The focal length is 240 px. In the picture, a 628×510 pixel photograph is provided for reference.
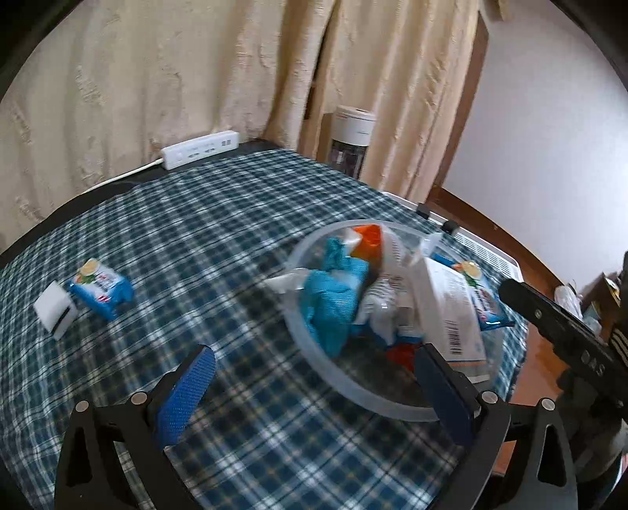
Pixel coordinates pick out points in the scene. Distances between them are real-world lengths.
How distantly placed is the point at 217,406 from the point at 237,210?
248 mm

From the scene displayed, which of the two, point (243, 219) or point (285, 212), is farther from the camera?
point (285, 212)

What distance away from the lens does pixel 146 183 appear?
1.142ft

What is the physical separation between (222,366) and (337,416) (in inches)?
3.72

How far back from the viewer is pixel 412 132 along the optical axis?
0.864 meters

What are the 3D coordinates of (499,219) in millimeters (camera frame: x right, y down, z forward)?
(1917, -589, 1949)

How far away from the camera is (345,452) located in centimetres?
13.6

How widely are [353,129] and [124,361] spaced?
66.9 centimetres

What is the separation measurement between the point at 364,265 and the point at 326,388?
112mm

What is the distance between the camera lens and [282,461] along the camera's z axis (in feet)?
0.415

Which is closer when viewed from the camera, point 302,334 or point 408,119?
point 302,334

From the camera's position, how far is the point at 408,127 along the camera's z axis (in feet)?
2.729

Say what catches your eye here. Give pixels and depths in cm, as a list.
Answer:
- white cardboard medicine box (451,314): 16.5 cm

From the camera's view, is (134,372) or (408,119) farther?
(408,119)

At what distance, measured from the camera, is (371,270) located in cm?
22.0

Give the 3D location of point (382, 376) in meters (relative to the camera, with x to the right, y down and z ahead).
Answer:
(0.054, 0.083, 0.182)

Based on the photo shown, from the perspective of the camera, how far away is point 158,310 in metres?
0.188

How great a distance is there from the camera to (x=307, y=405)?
0.159 meters
